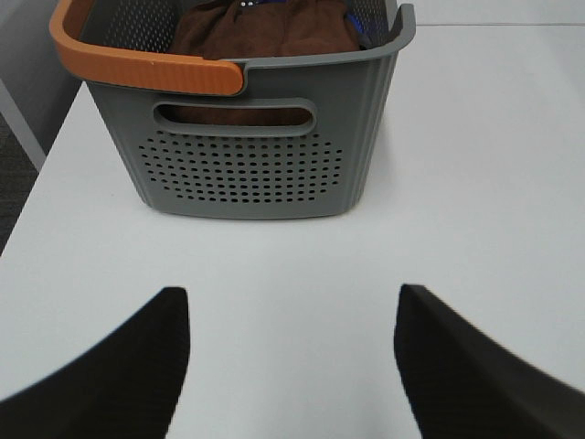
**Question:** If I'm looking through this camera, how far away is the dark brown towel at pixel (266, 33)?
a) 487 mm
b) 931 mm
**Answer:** a) 487 mm

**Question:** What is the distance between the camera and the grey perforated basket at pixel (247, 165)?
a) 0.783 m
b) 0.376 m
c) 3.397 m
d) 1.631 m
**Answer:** b) 0.376 m

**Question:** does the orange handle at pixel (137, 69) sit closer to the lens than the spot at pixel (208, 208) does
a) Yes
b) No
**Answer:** a) Yes

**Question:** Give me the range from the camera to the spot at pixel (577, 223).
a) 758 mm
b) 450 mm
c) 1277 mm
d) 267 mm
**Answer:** b) 450 mm

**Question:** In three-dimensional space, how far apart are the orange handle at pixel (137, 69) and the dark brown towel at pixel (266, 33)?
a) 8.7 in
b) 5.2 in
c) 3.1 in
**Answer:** a) 8.7 in

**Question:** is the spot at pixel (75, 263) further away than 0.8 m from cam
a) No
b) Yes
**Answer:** a) No

